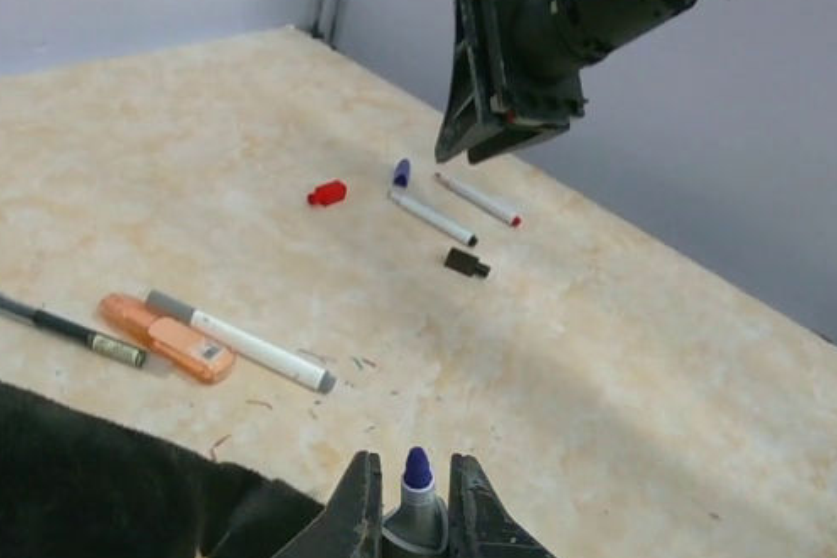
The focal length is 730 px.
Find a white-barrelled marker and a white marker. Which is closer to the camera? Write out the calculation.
White-barrelled marker: at (459, 186), depth ~ 63.7 cm
White marker: at (295, 367), depth ~ 42.3 cm
Depths: 42.3 < 63.7
Closer to the camera: white marker
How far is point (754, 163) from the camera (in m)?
0.675
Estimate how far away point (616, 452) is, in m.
0.460
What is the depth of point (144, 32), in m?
0.685
